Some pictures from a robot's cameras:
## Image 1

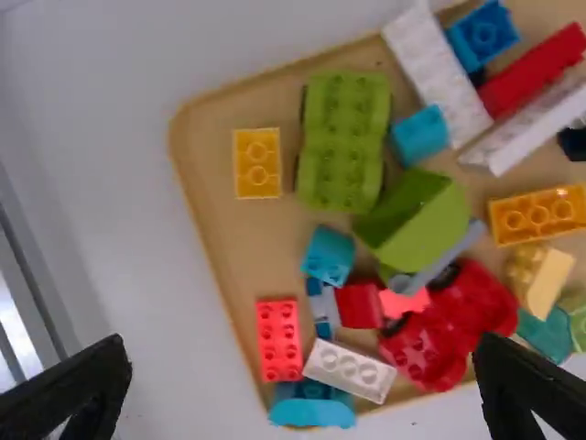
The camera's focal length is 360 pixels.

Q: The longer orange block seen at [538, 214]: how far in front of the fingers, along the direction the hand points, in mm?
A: approx. 150 millimetres
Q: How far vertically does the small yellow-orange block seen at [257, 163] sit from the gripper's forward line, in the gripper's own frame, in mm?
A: up by 1 millimetre
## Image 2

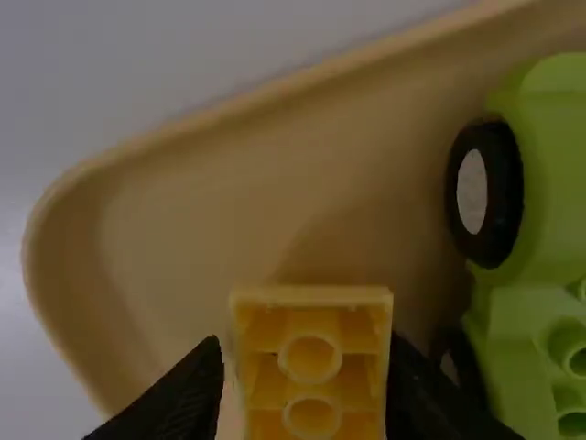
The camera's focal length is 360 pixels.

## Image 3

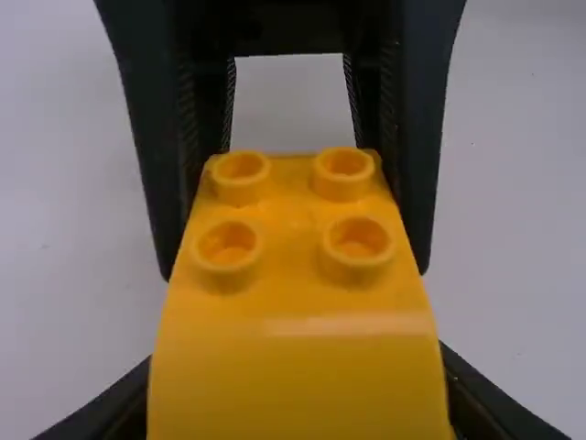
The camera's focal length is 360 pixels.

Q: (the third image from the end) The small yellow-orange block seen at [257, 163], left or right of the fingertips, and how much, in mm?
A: left by 30 millimetres
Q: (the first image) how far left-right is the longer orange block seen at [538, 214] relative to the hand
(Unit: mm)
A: right by 162 millimetres
